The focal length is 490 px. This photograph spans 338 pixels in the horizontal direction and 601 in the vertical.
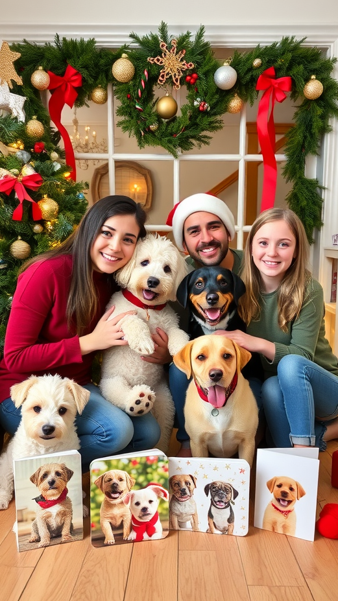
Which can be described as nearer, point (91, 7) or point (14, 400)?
point (14, 400)

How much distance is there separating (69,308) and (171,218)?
91 centimetres

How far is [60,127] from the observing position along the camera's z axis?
2.83 meters

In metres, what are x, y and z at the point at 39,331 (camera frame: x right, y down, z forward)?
(-0.52, 0.12, 1.96)

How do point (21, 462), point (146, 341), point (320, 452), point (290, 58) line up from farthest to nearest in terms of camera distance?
1. point (290, 58)
2. point (320, 452)
3. point (146, 341)
4. point (21, 462)

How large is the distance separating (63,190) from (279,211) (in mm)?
1111

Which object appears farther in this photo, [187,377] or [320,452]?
[320,452]

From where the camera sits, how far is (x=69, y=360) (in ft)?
6.27

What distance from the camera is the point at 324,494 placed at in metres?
1.92

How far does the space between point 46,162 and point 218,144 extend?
144 inches

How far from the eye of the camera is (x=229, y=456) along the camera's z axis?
75.1 inches

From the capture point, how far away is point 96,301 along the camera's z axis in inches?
79.3

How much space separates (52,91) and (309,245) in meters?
1.83

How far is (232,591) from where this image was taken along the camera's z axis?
1372mm

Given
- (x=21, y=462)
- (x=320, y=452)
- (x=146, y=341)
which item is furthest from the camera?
(x=320, y=452)

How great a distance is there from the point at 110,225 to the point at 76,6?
1.76m

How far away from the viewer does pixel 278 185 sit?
5.67 m

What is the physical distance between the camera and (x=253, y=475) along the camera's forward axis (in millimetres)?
2024

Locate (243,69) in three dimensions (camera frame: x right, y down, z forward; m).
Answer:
(0.43, -1.32, 2.76)

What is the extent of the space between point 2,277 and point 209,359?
123 centimetres

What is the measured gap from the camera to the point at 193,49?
2.74 m

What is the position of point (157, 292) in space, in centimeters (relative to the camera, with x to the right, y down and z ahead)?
(-5, -3, 189)

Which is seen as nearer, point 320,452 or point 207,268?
point 207,268
